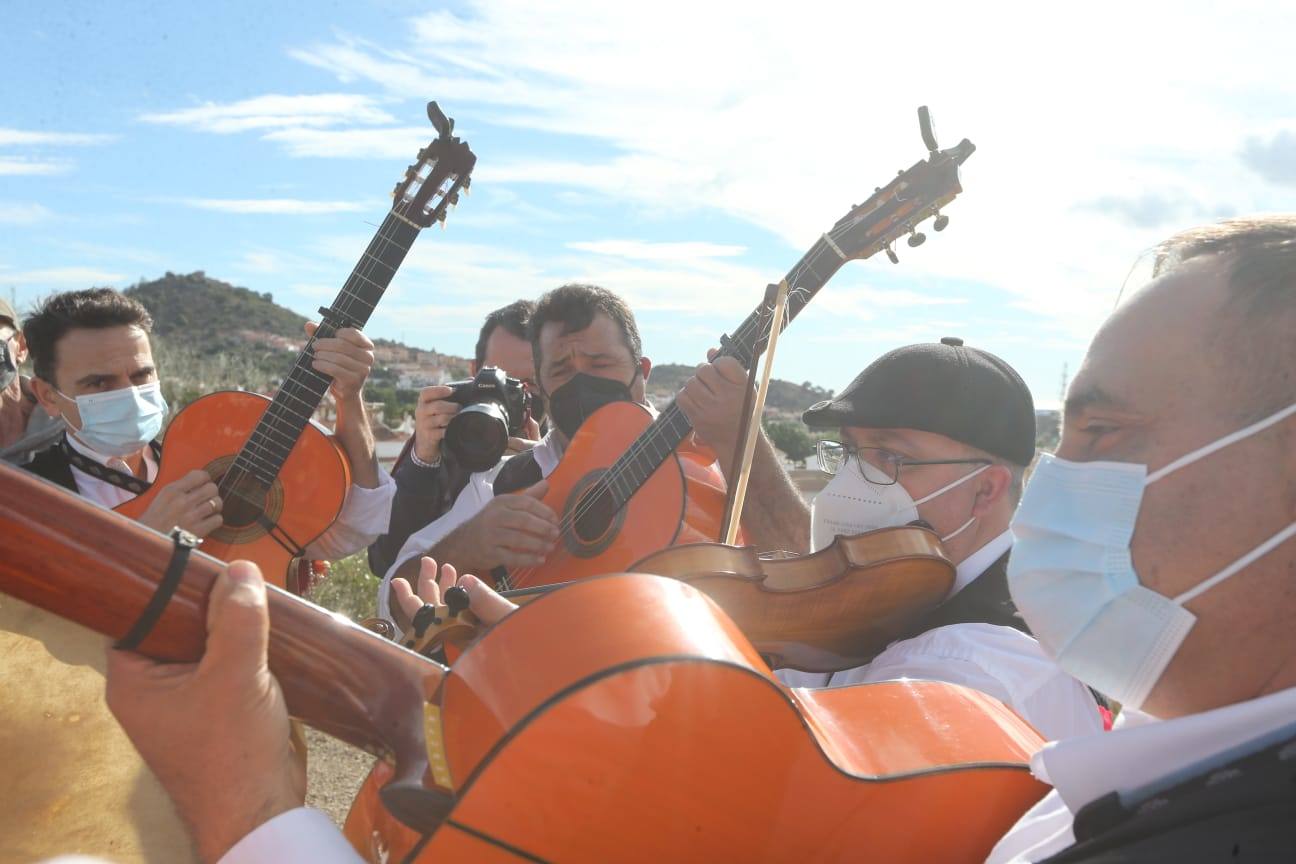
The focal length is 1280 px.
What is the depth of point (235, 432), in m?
2.013
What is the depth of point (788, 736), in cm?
103.2
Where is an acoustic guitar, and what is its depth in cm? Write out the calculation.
Location: (280, 429)
Edge pixels: (210, 553), (451, 122)
Apparent size = sqrt((451 - 210)^2 + (553 - 122)^2) = 494 px
Real size: about 77.0 cm
Distance from the camera = focal length * real size / apparent size = 1280 * 77.0 / 494 = 199.5 cm
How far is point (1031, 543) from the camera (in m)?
1.161
